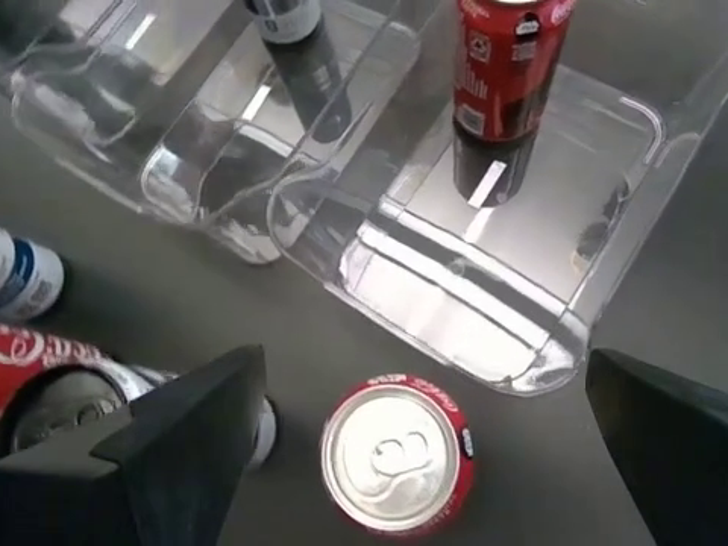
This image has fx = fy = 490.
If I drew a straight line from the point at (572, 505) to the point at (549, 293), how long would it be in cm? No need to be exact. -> Approx. 13 cm.
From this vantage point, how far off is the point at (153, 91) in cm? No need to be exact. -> Approx. 43 cm.
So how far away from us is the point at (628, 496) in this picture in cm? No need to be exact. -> Approx. 28 cm.
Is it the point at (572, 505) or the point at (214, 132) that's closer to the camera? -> The point at (572, 505).
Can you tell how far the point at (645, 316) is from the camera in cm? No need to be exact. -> Approx. 31 cm.
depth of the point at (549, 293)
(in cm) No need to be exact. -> Approx. 32 cm.
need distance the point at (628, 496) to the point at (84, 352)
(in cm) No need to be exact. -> Approx. 35 cm.
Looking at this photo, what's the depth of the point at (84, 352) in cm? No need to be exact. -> Approx. 33 cm.
